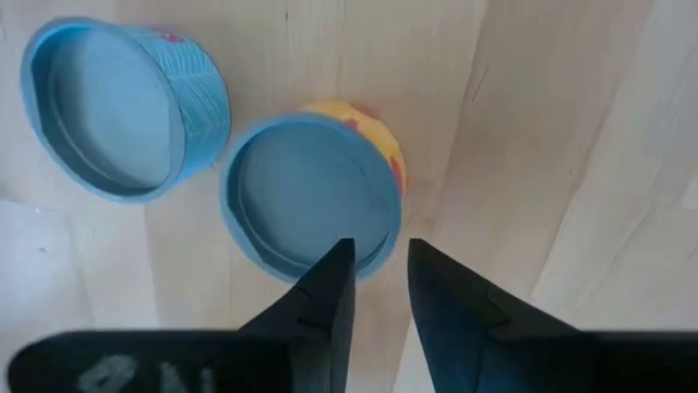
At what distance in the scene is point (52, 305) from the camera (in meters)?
0.226

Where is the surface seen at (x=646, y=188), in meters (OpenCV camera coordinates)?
(0.106, -0.002, 0.124)

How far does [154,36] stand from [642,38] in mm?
162

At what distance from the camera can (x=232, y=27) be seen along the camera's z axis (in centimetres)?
13.5

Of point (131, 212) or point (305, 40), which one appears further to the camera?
point (131, 212)

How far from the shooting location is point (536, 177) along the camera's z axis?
0.429 feet

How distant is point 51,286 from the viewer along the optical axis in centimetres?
21.9

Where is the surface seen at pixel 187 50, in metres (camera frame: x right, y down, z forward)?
(-0.061, -0.054, 0.132)

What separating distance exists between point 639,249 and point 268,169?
0.463 feet

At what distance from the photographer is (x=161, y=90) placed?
12.1cm

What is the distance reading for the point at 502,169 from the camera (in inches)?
5.21

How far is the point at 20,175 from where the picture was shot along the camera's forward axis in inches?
7.46

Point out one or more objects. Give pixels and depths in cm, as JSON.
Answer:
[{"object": "yellow-labelled can", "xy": [313, 193], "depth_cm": 12.5}]

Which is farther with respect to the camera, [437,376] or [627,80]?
[627,80]

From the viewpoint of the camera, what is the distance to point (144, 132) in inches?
5.17

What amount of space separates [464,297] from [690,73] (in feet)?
0.359

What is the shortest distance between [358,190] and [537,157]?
6.7 centimetres

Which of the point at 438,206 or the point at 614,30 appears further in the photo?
the point at 438,206
